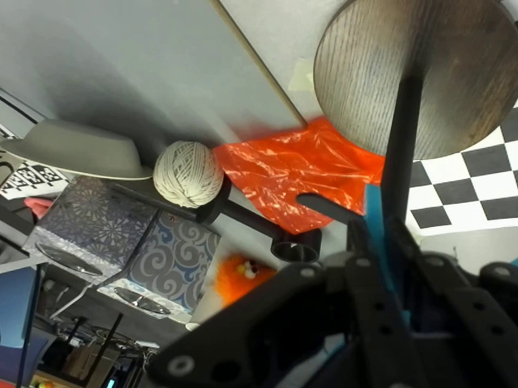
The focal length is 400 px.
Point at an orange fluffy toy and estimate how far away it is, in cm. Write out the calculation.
Position in the image: (242, 274)
Endpoints: (216, 290), (257, 262)
Size in pixels = √((257 - 216)² + (290 - 262)²) = 50 px
Actual size ≈ 8.7 cm
Depth = focal length · actual size / size in pixels = 400 · 8.7 / 50 = 69.6 cm
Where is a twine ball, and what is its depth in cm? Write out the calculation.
Position in the image: (187, 174)
Endpoints: (156, 163), (221, 184)
Size in pixels = √((221 - 156)² + (184 - 163)²) = 68 px
Actual size ≈ 7.7 cm
Depth = focal length · actual size / size in pixels = 400 · 7.7 / 68 = 45.3 cm
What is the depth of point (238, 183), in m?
0.458
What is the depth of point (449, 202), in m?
0.455
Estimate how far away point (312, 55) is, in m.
0.353
